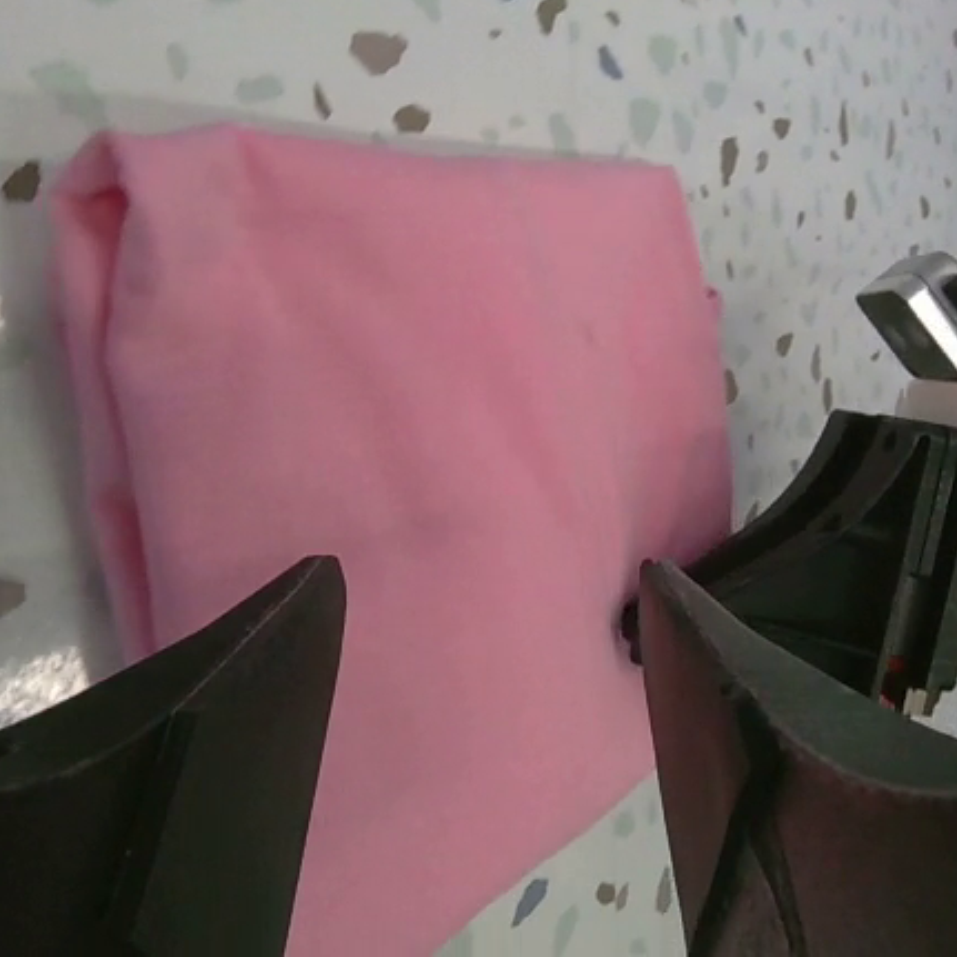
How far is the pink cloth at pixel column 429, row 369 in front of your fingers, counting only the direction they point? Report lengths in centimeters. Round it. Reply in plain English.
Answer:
Only counting the approach direction, the pink cloth at pixel column 429, row 369 is forward of the fingertip plane by 9 centimeters.
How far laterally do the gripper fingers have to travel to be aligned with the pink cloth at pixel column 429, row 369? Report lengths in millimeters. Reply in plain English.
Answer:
The horizontal offset in the image from the tool tip to the pink cloth at pixel column 429, row 369 is 20 millimeters to the left.
